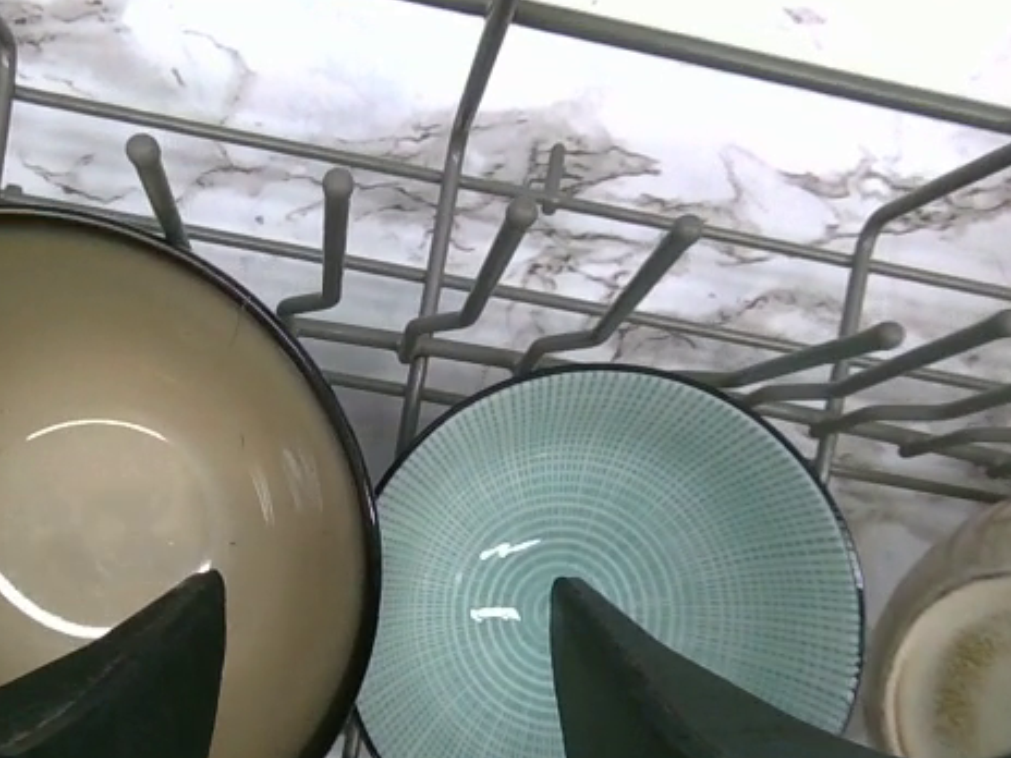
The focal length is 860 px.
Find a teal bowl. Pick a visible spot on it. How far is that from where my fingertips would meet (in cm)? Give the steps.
Where the fingertips would meet: pixel (386, 595), depth ≈ 14.9 cm
Teal bowl: pixel (624, 478), depth ≈ 19.9 cm
Ahead = object depth − fingertip depth = 19.9 − 14.9 = 5.0 cm
Right of the fingertips ≈ 5.3 cm
Down from the fingertips ≈ -2.1 cm
Total distance = √(ahead² + right² + down²) = √(5.0² + 5.3² + (-2.1)²) = 7.6 cm
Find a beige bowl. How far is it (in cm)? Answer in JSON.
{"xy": [5, 421], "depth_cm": 17.6}
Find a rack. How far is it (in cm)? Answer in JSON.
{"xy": [813, 388], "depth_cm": 26.0}
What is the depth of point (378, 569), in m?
0.157
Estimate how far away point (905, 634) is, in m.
0.185
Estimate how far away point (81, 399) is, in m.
0.177
